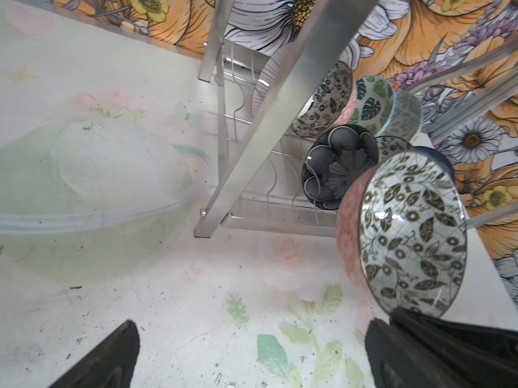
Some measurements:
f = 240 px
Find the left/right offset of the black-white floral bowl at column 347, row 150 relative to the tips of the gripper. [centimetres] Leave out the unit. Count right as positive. 14.8
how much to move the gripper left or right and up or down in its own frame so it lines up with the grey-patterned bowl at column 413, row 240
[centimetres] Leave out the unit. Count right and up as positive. 14.6, -3.6
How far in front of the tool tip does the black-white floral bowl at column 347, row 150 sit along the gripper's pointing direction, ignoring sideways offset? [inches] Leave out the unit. 11.5
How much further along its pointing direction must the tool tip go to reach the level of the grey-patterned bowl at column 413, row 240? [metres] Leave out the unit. 0.111
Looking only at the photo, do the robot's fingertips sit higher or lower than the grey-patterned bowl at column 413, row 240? lower
